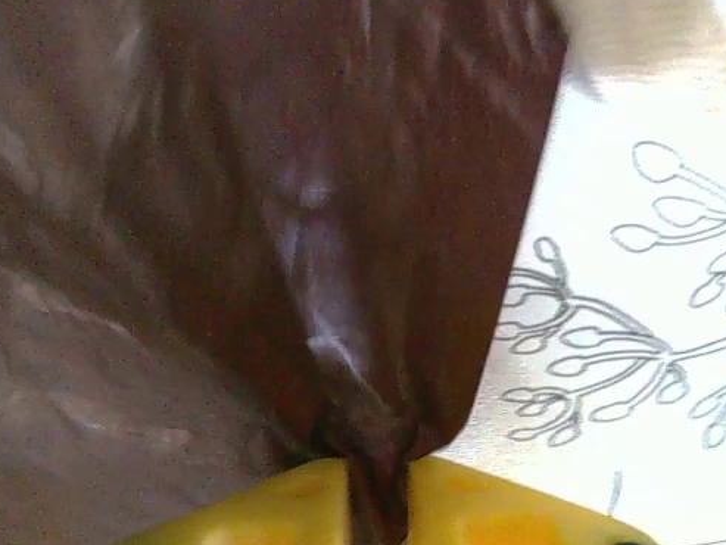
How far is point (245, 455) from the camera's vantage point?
9.0 cm

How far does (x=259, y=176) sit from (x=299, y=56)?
0.58 inches

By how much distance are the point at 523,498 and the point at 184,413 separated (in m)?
0.050

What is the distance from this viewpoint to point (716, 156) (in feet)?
0.202

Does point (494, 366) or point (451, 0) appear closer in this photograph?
point (451, 0)

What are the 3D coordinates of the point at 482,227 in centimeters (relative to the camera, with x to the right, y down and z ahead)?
(1.4, -0.5, 6.8)

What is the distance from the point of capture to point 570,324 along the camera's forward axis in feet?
0.243

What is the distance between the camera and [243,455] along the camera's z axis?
90 millimetres

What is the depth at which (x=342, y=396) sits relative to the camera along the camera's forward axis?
0.080 metres

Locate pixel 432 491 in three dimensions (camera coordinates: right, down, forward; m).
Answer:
(0.009, 0.029, 0.076)

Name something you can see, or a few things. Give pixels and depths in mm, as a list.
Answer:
- paper (265,134): 67 mm

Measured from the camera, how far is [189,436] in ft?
0.292

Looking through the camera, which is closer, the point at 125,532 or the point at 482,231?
the point at 482,231

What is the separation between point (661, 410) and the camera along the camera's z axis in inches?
3.18

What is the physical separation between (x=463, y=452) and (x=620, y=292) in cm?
3.4

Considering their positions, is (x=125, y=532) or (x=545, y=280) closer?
(x=545, y=280)

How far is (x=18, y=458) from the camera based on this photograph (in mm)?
92
